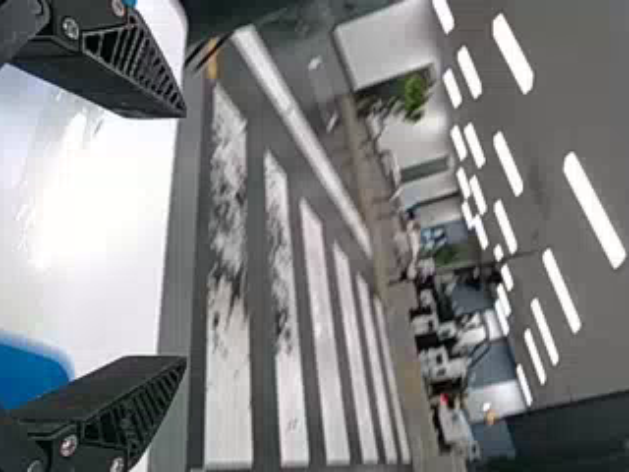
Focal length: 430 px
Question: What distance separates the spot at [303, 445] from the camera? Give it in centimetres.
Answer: 261.5 centimetres, roughly.

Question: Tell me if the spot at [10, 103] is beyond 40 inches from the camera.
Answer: No

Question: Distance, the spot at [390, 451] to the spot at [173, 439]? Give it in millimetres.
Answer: It's about 3521 millimetres.

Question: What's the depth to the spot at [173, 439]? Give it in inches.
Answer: Roughly 63.6 inches.

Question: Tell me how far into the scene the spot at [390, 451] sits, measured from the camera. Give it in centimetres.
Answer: Around 449.1 centimetres.

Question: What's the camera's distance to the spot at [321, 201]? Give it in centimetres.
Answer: Roughly 463.9 centimetres from the viewpoint.

